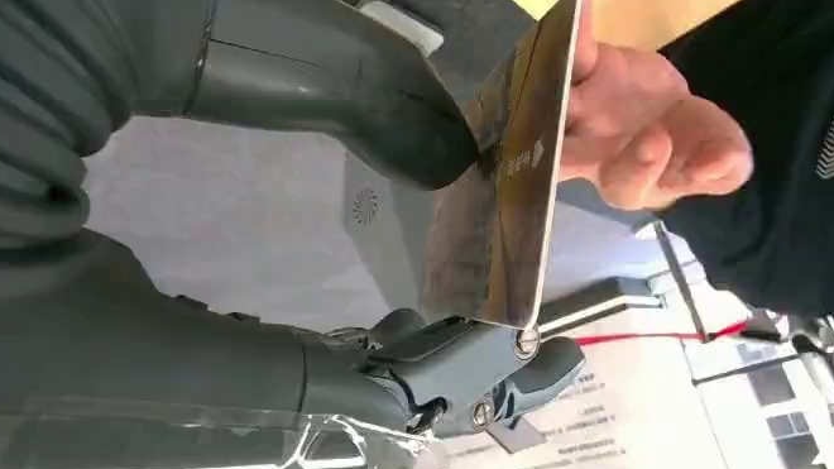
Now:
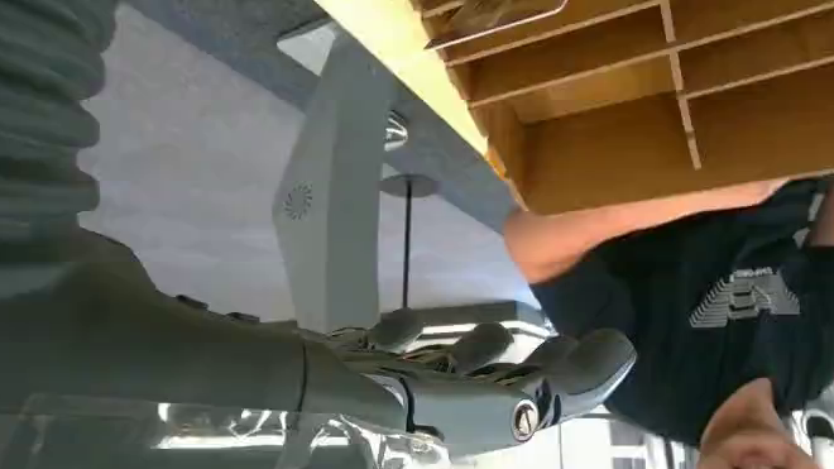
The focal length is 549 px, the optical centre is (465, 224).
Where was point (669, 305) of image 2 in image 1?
[791, 161]
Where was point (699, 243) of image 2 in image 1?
[805, 84]
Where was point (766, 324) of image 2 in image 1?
out of view
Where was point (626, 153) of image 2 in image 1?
out of view
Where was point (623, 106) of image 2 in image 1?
out of view
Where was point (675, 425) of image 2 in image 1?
out of view
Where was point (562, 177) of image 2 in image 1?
out of view
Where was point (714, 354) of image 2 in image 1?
out of view
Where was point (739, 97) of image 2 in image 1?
out of view
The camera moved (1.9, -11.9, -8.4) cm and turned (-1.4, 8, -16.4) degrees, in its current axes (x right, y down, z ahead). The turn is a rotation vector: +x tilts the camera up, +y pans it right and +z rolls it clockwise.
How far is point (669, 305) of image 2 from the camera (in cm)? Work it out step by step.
Match in image 1: (791, 161)
Lens distortion: small
Corrected for the turn = (791, 161) rotated by (1.4, -8, 16.4) degrees = (702, 230)
Disparity in y = 230 - 305 = -75 px
Pixels from centre = 230 - 224 = 6 px
Depth = (focal length × move down - pixels from centre × move ahead) / disparity = (549 × (-11.9) - 6 × (-8.4)) / (-75) = (-6533.1 - (-50.4)) / (-75) = -6482.7 / (-75) = 86.4 cm
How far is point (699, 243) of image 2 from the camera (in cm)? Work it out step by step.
Match in image 1: (805, 84)
Lens distortion: small
Corrected for the turn = (805, 84) rotated by (1.4, -8, 16.4) degrees = (734, 165)
Disparity in y = 165 - 243 = -78 px
Pixels from centre = 165 - 224 = -59 px
Depth = (focal length × move down - pixels from centre × move ahead) / disparity = (549 × (-11.9) - (-59) × (-8.4)) / (-78) = (-6533.1 - 495.6) / (-78) = -7028.7 / (-78) = 90.1 cm
